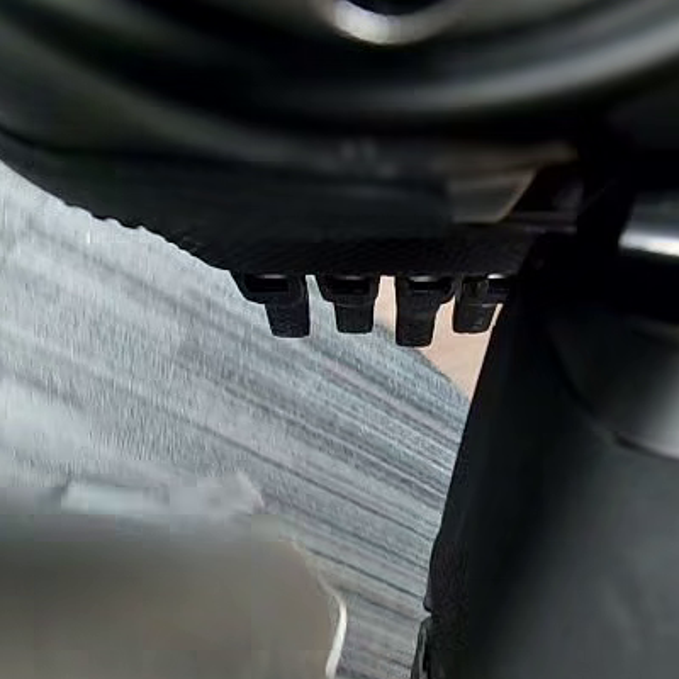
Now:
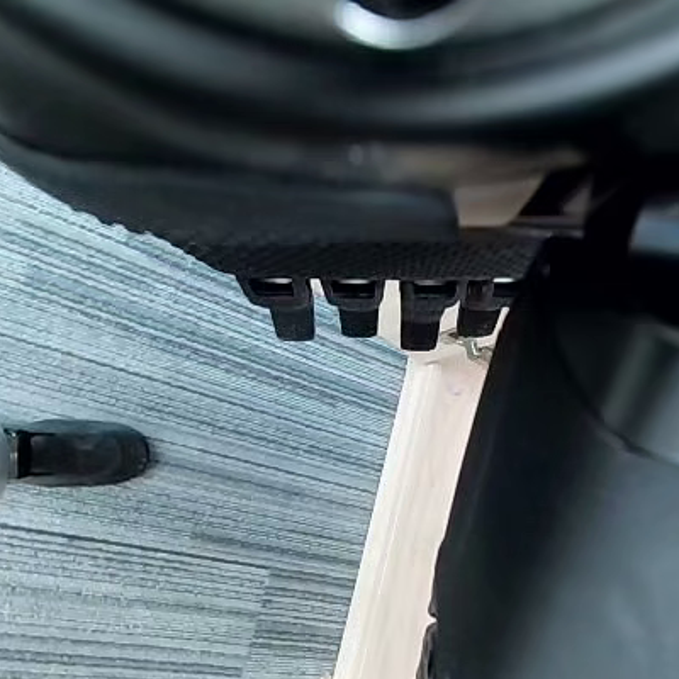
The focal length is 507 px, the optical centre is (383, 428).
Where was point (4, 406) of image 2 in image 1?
[128, 478]
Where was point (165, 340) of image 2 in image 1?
[301, 427]
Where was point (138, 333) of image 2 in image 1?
[275, 416]
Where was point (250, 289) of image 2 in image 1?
on the gripper
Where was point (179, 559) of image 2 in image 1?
out of view
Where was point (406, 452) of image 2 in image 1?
hidden
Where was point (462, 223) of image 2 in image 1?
on the gripper
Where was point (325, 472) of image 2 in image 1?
hidden
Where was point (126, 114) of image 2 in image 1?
on the gripper
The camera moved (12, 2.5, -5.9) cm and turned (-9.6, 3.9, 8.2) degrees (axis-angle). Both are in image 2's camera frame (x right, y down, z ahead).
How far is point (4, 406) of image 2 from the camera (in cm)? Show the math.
Same point in image 1: (128, 478)
Lens distortion: small
Without the rotation = (128, 478) rotated by (9.6, -3.9, -8.2) degrees = (90, 433)
Disparity in x = 90 − 4 = 86 px
Pixels from centre = 90 − 383 = -293 px
Depth = (focal length × move right − pixels from centre × move ahead) / disparity = (507 × 12 − (-293) × (-5.9)) / 86 = (6084 − 1728.7) / 86 = 4355.3 / 86 = 50.6 cm
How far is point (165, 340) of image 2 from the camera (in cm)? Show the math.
Same point in image 1: (301, 427)
Lens distortion: small
Without the rotation = (301, 427) rotated by (9.6, -3.9, -8.2) degrees = (258, 356)
Disparity in x = 258 − 165 = 93 px
Pixels from centre = 258 − 383 = -125 px
Depth = (focal length × move right − pixels from centre × move ahead) / disparity = (507 × 12 − (-125) × (-5.9)) / 93 = (6084 − 737.5) / 93 = 5346.5 / 93 = 57.5 cm
